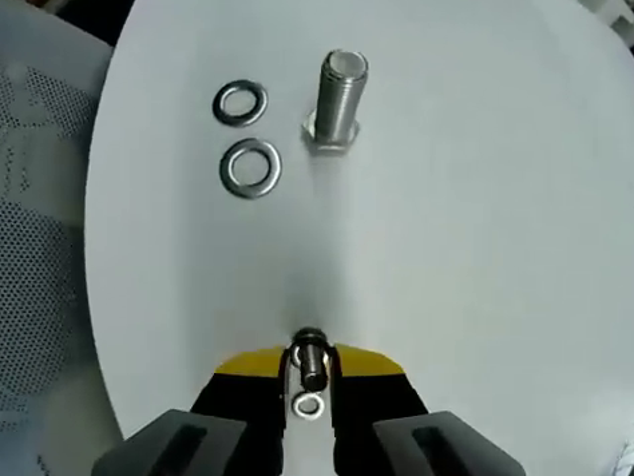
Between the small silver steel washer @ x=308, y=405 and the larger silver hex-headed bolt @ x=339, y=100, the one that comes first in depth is the larger silver hex-headed bolt.
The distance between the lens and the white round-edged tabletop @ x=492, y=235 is 170 millimeters.
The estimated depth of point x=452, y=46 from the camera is 187 millimeters.
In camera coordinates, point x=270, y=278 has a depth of 156 millimeters.
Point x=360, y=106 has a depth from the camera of 172 millimeters.
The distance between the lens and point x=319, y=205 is 163 millimeters.
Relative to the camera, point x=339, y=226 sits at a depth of 162 millimeters.
